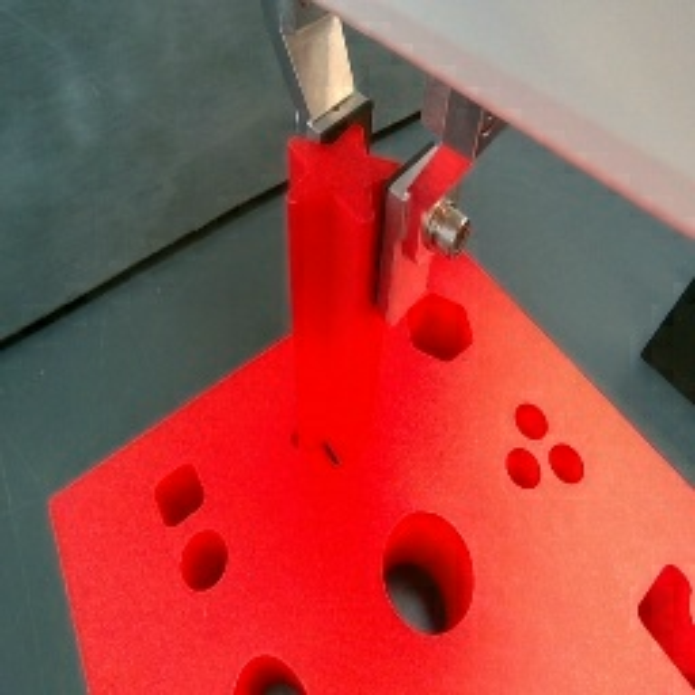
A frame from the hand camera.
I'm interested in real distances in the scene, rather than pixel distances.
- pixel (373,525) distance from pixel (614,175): 14 cm
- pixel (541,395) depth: 20 cm
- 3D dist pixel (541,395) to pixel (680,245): 23 cm
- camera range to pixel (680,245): 33 cm
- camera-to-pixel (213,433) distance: 19 cm
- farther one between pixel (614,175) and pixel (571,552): pixel (571,552)
